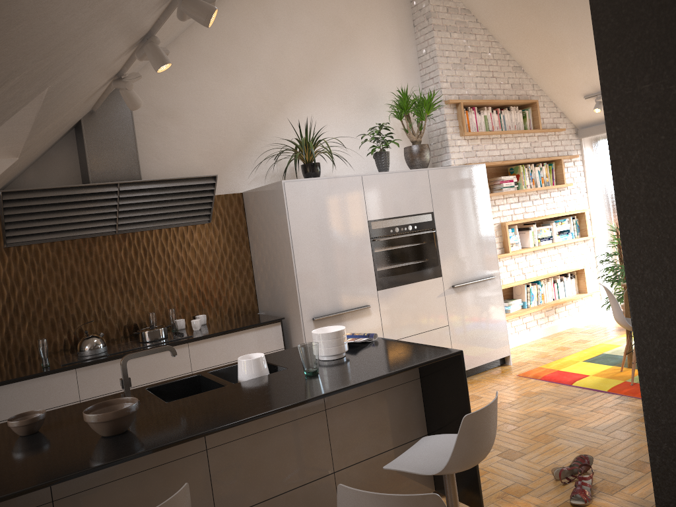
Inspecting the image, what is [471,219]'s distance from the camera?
5584 mm

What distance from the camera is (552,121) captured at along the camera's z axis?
7108 mm

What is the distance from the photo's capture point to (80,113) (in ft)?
12.5

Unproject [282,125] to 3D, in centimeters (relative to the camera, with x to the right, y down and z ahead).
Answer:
(-51, -97, 545)

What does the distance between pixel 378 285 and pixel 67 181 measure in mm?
2589

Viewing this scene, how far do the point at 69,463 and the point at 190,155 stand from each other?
329 centimetres

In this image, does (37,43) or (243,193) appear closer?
(37,43)

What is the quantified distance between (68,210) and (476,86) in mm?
4363

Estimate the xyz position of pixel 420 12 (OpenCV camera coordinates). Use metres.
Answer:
(0.88, -2.33, 6.28)

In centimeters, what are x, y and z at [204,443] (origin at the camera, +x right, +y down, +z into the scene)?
(-57, 92, 250)

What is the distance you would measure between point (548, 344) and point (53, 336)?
4.87 metres

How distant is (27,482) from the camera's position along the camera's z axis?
189 cm

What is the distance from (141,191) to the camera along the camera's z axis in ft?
14.6

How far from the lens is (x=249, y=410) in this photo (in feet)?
7.69

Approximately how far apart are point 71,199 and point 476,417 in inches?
129

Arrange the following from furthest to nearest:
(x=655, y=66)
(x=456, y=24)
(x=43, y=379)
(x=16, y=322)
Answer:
(x=456, y=24)
(x=16, y=322)
(x=43, y=379)
(x=655, y=66)

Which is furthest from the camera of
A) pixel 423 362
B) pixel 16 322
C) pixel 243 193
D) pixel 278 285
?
pixel 243 193

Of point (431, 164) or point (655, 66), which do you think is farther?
point (431, 164)

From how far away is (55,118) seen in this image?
290 cm

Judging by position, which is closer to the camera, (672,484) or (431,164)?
(672,484)

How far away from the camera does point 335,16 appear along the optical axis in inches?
230

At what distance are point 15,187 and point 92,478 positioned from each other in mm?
2743

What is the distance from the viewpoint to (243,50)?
529cm
